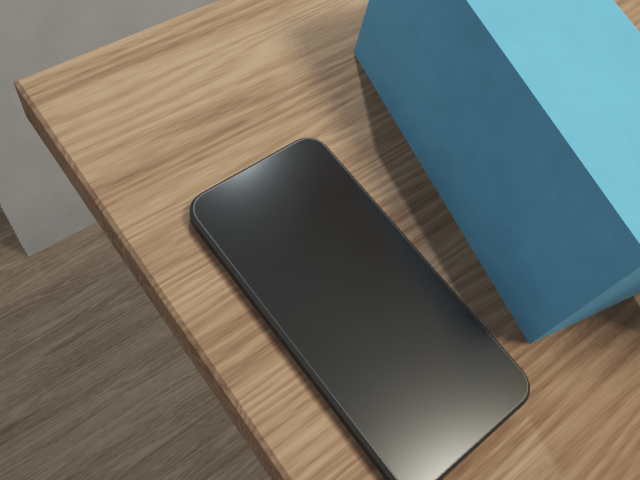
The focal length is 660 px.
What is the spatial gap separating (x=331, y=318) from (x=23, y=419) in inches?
33.44

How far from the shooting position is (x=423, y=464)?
9.58 inches

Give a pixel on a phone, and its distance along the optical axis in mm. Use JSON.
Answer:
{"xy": [360, 311], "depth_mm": 267}

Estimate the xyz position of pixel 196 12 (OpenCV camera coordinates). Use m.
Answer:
(-0.063, -0.116, 0.336)

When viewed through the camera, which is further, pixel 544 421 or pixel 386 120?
pixel 386 120

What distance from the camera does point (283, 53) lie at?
0.33 meters

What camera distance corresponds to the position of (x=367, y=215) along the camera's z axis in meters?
0.29

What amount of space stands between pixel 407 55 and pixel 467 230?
0.273ft

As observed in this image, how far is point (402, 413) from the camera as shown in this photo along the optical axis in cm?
25.1

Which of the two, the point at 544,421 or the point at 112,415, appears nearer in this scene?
the point at 544,421

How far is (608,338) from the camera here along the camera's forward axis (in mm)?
289

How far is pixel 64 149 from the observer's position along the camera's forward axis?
0.946 ft

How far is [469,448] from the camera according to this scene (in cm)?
24.9

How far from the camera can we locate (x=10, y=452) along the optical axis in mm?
933

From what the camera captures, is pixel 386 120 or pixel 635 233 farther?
pixel 386 120

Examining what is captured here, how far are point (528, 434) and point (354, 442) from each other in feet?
0.23

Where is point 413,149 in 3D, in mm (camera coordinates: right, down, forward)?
(45, -44, 318)

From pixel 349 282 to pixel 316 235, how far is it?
25 millimetres
